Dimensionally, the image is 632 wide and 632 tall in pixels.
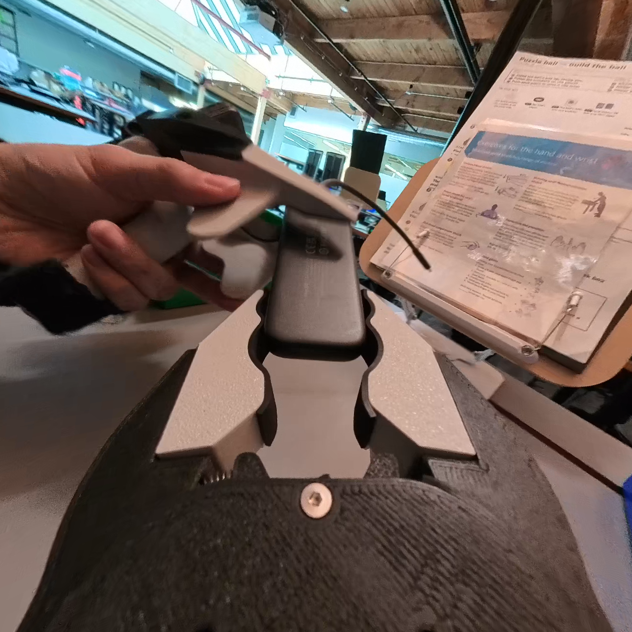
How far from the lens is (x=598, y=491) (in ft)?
0.96

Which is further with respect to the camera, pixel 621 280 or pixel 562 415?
pixel 562 415

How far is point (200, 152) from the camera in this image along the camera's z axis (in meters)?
0.14

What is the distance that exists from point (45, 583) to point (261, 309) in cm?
8.9

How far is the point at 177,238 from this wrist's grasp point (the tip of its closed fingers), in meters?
0.09

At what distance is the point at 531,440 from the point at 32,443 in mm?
482

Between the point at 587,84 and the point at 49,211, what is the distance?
65.1 cm

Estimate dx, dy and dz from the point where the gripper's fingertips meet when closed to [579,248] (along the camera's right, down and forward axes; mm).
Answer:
(319, -68, 168)

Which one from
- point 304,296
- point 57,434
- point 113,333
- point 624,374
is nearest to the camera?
point 304,296

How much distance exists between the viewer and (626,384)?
4.299 feet

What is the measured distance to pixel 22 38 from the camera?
397.7cm

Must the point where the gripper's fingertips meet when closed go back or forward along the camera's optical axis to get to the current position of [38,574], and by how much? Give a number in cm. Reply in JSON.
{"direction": "back", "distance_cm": 3.8}

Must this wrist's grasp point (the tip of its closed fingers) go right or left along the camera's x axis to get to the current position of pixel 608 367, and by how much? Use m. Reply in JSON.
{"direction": "right", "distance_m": 0.311}

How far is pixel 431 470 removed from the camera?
0.06 meters

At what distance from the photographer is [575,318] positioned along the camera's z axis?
0.991 feet

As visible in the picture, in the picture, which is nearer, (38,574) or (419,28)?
(38,574)

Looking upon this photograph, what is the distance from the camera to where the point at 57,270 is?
0.433 ft

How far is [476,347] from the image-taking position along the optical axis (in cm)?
178.6

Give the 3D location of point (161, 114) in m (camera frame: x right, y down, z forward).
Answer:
(-0.079, -0.103, 0.136)

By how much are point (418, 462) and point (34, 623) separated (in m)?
0.07

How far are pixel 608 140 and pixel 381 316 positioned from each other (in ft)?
1.57

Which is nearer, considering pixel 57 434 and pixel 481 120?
pixel 57 434

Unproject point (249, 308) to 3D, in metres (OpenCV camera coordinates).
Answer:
(-0.029, -0.003, 0.113)

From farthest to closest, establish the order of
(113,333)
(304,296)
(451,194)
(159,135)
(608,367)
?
(451,194) > (608,367) > (113,333) > (159,135) > (304,296)

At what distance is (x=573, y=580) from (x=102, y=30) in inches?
285.87

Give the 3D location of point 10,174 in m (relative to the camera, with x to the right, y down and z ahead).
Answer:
(-0.138, -0.064, 0.120)

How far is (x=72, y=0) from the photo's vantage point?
398.9 centimetres
